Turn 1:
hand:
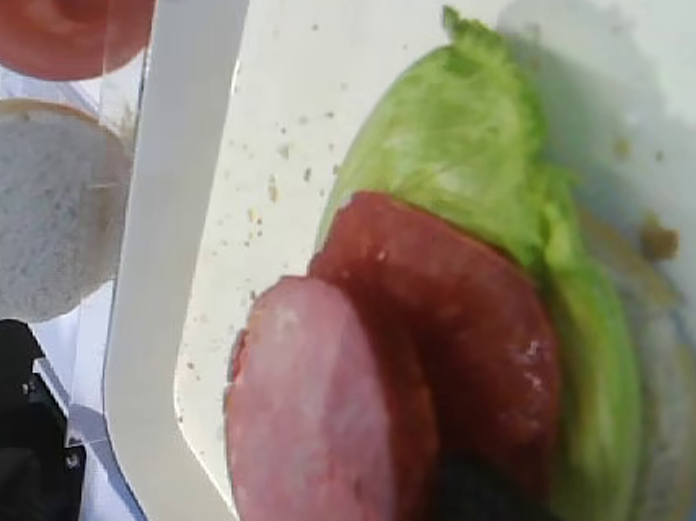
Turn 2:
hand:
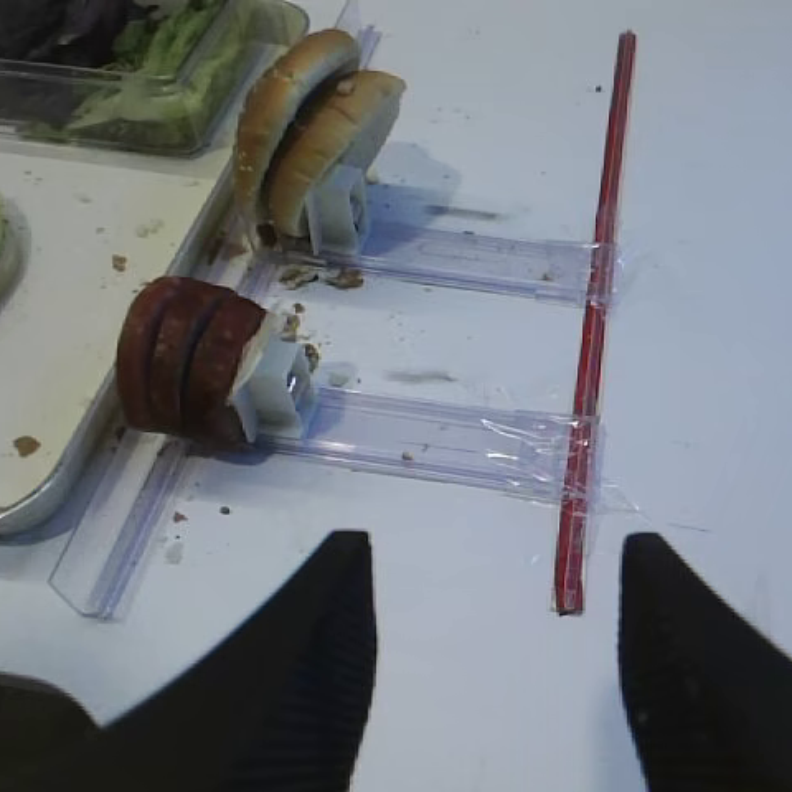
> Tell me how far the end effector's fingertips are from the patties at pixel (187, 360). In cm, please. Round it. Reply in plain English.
Measured from the fingertips, the patties at pixel (187, 360) is 21 cm away.
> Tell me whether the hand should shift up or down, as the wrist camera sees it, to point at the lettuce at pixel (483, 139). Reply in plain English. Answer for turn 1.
Pointing the TCP at the lettuce at pixel (483, 139) means moving it in the image up.
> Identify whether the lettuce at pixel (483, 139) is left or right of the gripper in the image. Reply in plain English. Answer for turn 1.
With the gripper as reference, the lettuce at pixel (483, 139) sits to the right.
